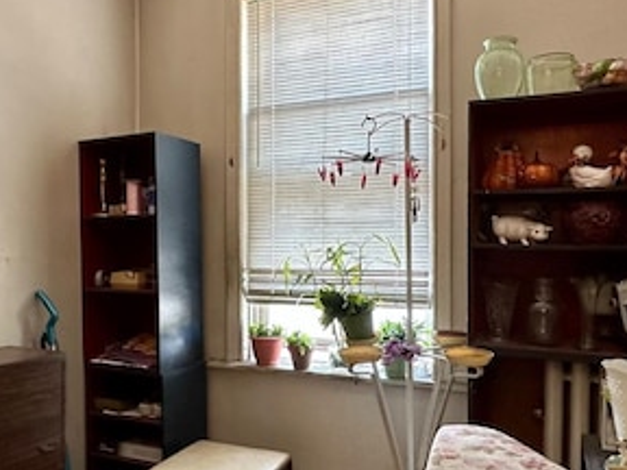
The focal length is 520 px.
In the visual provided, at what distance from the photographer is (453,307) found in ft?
7.71

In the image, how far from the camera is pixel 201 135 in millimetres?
2861

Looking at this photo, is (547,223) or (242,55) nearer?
(547,223)

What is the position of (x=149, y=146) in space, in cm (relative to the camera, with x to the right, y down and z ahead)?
(-84, -43, 262)

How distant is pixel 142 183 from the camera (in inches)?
104

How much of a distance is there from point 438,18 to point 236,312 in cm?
171

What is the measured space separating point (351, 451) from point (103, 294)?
4.96 feet

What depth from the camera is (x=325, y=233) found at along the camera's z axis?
2609 millimetres

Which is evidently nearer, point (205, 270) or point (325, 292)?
point (325, 292)

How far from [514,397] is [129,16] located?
281cm

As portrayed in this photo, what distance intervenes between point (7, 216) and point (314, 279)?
1.44 metres

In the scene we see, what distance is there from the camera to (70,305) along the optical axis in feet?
8.52

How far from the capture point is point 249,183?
109 inches

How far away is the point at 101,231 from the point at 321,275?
1.23 m

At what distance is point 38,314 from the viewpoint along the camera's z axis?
2403mm

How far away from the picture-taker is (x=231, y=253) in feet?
9.08

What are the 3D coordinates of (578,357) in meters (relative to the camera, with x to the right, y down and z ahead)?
(0.94, 0.45, 1.89)

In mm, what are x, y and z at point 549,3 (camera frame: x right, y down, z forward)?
(963, -946, 2265)

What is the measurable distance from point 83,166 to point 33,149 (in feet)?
0.98

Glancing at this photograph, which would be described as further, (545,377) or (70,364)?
(70,364)

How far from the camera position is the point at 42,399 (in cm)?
192
